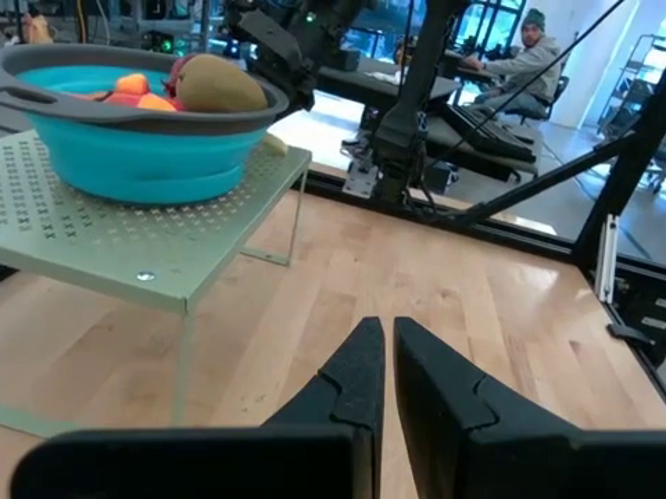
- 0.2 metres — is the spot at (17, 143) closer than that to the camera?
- nope
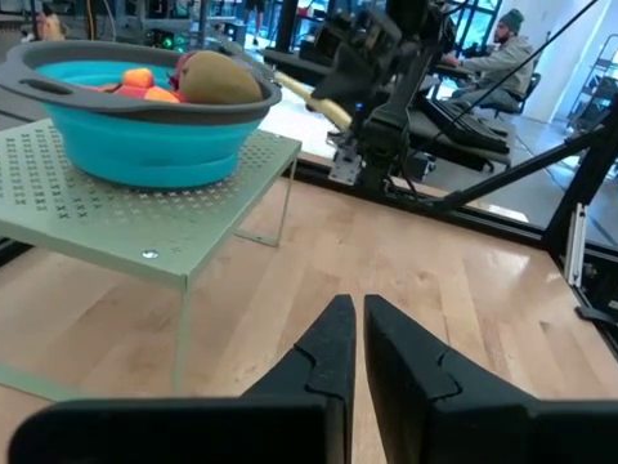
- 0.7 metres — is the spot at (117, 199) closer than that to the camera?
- yep
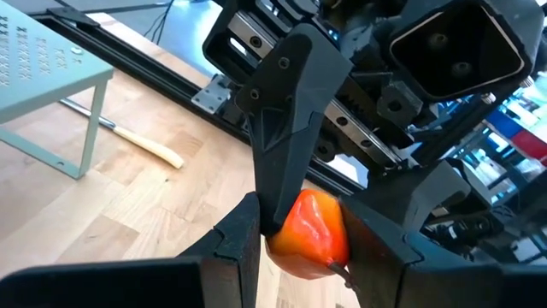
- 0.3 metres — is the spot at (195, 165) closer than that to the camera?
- nope
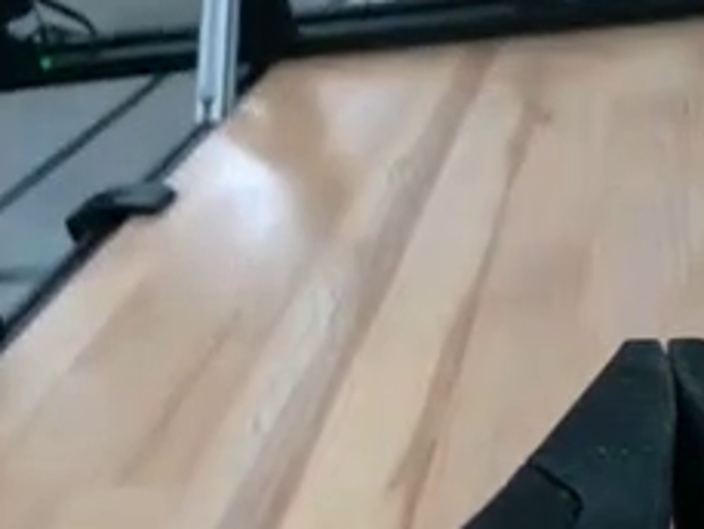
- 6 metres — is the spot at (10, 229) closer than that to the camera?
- yep
